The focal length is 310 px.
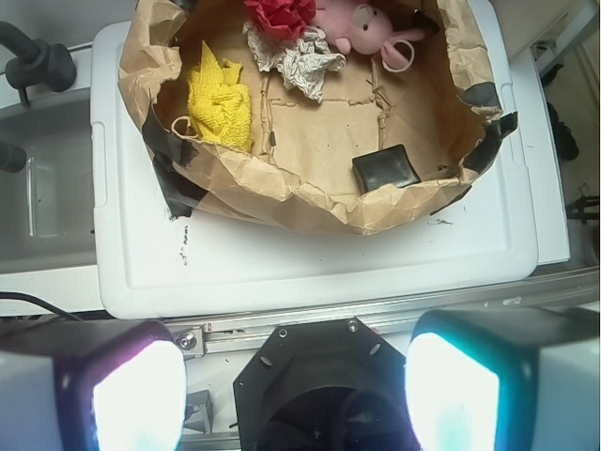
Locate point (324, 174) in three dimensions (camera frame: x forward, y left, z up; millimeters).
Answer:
(292, -37, 53)

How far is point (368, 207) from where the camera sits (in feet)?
0.584

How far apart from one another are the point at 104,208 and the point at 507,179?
1.280ft

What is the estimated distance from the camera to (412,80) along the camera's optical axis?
29.2 cm

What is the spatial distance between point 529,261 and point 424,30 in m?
0.236

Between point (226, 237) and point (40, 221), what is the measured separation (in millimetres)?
193

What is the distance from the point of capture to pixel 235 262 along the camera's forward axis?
0.943 ft

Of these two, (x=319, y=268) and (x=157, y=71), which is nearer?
(x=157, y=71)

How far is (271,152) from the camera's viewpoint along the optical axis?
29.1cm

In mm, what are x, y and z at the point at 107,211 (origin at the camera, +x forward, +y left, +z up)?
(289, 170, 17)

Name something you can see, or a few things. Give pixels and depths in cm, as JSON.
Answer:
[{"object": "box", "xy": [385, 169], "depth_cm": 26.3}]

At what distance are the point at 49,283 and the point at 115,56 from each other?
0.237m

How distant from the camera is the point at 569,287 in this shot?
0.931ft

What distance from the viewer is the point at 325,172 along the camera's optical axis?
29.3cm

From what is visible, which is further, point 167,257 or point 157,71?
point 167,257

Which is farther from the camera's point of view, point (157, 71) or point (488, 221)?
point (488, 221)

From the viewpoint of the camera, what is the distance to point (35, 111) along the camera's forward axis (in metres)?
0.303

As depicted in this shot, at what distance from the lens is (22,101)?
0.300 meters
